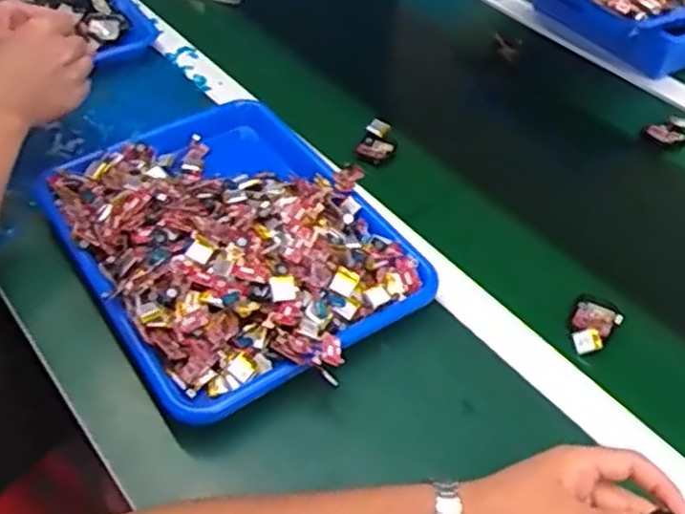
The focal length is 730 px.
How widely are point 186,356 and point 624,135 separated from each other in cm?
52.7

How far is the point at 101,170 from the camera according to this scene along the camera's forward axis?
2.256 feet

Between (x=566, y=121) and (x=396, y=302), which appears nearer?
(x=396, y=302)

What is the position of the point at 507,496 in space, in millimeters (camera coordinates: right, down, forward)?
(102, 148, 454)

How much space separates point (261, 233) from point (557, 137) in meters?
0.361

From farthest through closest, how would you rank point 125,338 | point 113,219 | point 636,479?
1. point 113,219
2. point 125,338
3. point 636,479

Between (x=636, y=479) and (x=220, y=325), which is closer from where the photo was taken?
(x=636, y=479)

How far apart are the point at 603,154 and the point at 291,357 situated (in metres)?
0.438

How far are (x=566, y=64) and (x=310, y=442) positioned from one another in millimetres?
507

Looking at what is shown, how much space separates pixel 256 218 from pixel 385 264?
0.381ft

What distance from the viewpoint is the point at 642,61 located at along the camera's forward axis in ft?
2.779

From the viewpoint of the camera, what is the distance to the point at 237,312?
0.573 m

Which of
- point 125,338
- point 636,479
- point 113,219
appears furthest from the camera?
point 113,219

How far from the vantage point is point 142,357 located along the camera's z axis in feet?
1.814

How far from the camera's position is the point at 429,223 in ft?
2.289

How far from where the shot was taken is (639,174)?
30.76 inches

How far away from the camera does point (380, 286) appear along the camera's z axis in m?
0.614

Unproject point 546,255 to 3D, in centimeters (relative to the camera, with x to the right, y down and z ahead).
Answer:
(21.1, -0.1, 75.7)

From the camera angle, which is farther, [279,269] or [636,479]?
[279,269]

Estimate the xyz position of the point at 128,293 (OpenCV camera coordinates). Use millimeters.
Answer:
(-169, 29, 580)

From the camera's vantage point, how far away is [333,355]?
54.6 centimetres

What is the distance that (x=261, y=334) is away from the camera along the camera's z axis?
0.577 meters

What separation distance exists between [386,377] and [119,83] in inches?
19.14
